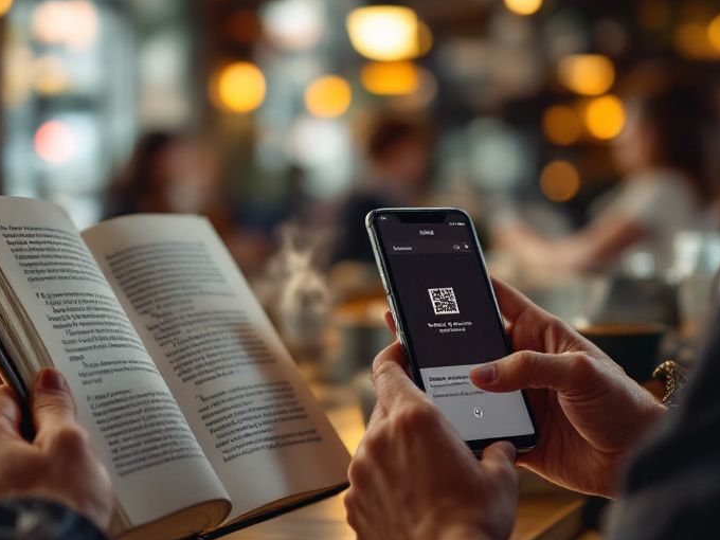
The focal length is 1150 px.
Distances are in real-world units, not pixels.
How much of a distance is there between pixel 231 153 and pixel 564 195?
3222 millimetres

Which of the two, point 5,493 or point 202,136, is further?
point 202,136

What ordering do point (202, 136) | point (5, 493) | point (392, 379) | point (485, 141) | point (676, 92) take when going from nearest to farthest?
point (5, 493) → point (392, 379) → point (676, 92) → point (202, 136) → point (485, 141)

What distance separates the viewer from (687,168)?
400 cm

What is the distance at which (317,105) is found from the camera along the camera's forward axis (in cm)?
919

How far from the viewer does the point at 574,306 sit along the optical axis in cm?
215

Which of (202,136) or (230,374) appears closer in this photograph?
(230,374)

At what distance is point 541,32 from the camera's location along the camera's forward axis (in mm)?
9639

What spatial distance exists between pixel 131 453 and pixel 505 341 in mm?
348

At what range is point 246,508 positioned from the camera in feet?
2.76

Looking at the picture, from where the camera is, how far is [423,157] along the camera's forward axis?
5.77 m

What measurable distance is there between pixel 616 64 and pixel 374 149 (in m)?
4.68

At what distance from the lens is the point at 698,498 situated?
0.50 m

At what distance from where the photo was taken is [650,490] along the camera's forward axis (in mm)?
521

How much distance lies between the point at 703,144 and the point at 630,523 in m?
3.69

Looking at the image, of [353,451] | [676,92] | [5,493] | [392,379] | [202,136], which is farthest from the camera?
[202,136]

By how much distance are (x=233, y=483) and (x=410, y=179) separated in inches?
194

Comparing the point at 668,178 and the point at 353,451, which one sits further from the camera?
the point at 668,178

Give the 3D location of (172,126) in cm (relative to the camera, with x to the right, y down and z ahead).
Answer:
(-132, -101, 805)

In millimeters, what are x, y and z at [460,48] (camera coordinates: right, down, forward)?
(853, -1894, 9931)

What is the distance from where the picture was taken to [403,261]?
3.16 feet

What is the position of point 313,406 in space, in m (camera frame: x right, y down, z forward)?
(-0.04, 0.11, 0.96)

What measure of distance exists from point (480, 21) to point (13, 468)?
9.20 metres
